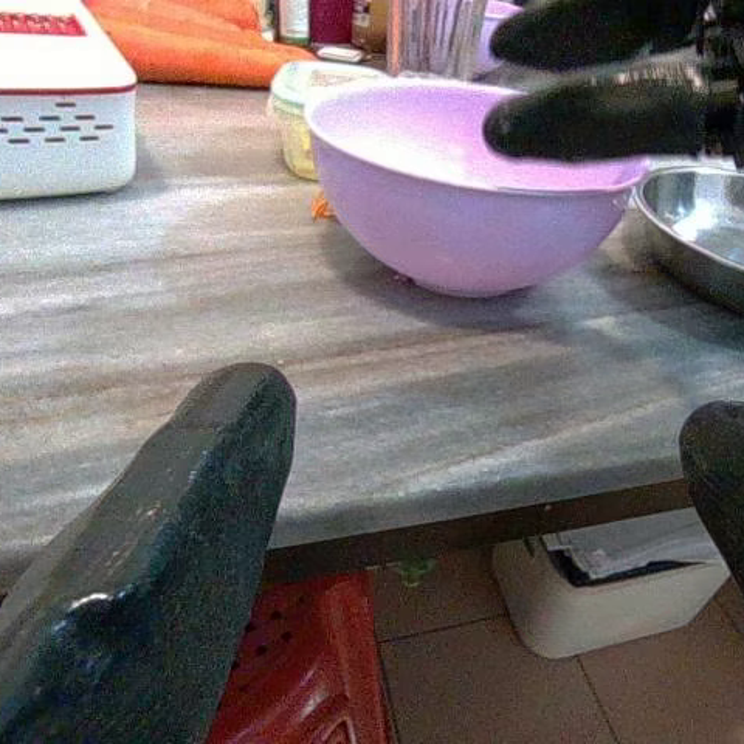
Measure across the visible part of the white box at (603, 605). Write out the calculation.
Real span ≈ 27.5 cm
Edge pixels: (503, 592), (692, 618)
Span in the image = √((692 − 503)² + (618 − 592)²) = 191 px
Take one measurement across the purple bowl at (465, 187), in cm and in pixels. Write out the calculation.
Real span ≈ 12.8 cm
Edge pixels: (307, 106), (589, 252)
Span in the image = √((589 − 307)² + (252 − 106)²) = 318 px
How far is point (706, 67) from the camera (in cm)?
16.1
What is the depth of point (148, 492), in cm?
6.4
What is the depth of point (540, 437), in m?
0.199
